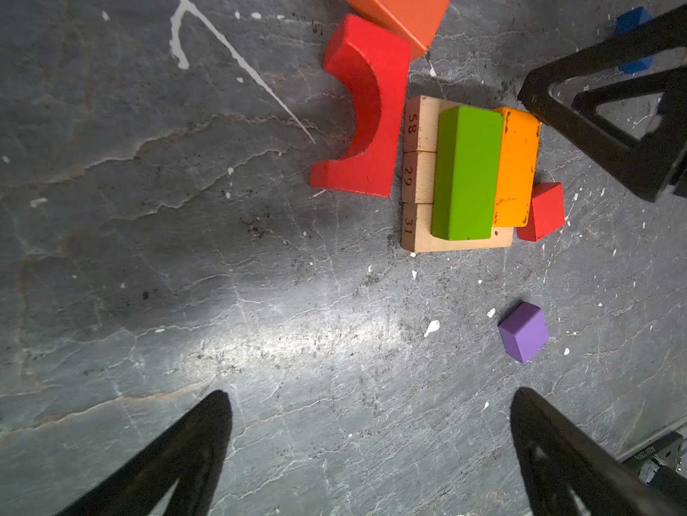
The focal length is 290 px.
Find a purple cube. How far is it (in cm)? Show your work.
Position in the image: (523, 328)
Edge pixels: (506, 350), (543, 313)
Apparent size = sqrt((543 - 506)^2 + (350 - 313)^2) = 52 px
Actual size: about 3.7 cm
Depth = focal length * actual size / apparent size = 290 * 3.7 / 52 = 20.6 cm
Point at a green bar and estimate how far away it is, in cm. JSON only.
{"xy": [468, 126], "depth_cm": 13.8}
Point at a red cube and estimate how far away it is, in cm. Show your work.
Position in the image: (545, 219)
Edge pixels: (535, 241), (557, 182)
Apparent size = sqrt((557 - 535)^2 + (241 - 182)^2) = 63 px
Actual size: about 4.0 cm
Depth = focal length * actual size / apparent size = 290 * 4.0 / 63 = 18.4 cm
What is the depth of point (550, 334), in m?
0.25
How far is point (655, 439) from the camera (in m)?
0.39
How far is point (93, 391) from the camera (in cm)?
11.7
